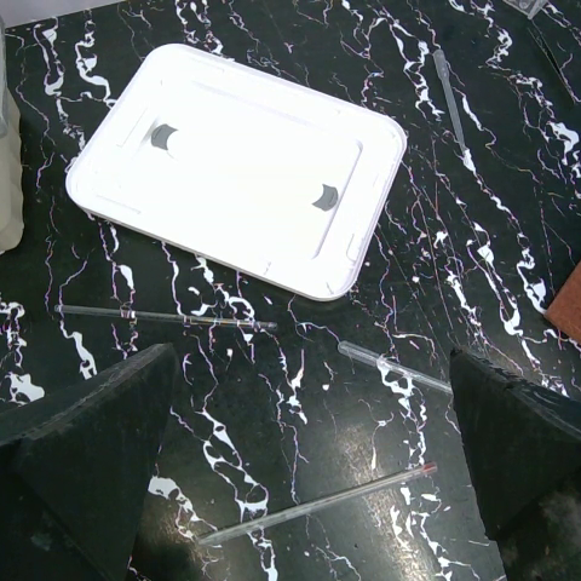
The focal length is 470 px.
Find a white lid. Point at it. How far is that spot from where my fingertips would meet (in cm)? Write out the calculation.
Where the fingertips would meet: pixel (310, 356), depth ≈ 14.9 cm
White lid: pixel (270, 180), depth ≈ 47.7 cm
Ahead = object depth - fingertip depth = 47.7 - 14.9 = 32.8 cm
Right of the fingertips ≈ -4.4 cm
Down from the fingertips ≈ -13.4 cm
Straight-line distance = sqrt(ahead^2 + right^2 + down^2) = sqrt(32.8^2 + (-4.4)^2 + (-13.4)^2) = 35.7 cm
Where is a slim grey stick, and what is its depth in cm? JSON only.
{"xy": [442, 67], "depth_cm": 55.0}
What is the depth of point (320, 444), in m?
0.400
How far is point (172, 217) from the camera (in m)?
0.450
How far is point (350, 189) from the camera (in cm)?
47.6
